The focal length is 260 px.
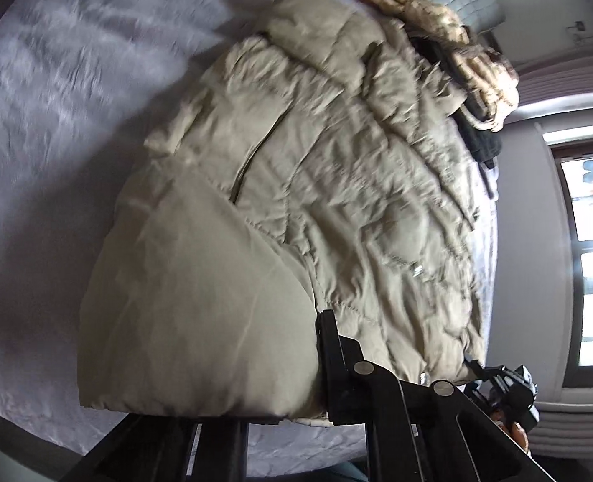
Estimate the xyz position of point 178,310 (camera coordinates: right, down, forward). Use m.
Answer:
(-0.032, 0.018, 0.062)

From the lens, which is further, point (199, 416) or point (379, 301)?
point (379, 301)

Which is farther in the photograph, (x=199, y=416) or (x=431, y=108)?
(x=431, y=108)

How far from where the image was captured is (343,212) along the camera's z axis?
22.6 cm

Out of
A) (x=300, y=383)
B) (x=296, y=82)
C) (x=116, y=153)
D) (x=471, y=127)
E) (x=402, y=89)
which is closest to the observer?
(x=300, y=383)

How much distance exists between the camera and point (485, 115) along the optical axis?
1.731 feet

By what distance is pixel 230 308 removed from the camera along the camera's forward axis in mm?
70

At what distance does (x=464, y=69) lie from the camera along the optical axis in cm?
44.9

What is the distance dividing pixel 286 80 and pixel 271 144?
0.267ft

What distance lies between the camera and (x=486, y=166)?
65.4 centimetres

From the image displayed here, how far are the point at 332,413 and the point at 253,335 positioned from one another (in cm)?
3.3

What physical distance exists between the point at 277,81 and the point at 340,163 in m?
0.100

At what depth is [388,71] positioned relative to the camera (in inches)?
11.25

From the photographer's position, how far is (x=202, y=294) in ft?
0.223

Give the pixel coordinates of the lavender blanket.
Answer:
[54,112]

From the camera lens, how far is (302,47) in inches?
8.59

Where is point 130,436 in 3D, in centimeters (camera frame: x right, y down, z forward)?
(-4.6, 5.2, 4.3)

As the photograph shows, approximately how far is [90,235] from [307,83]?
0.239 m
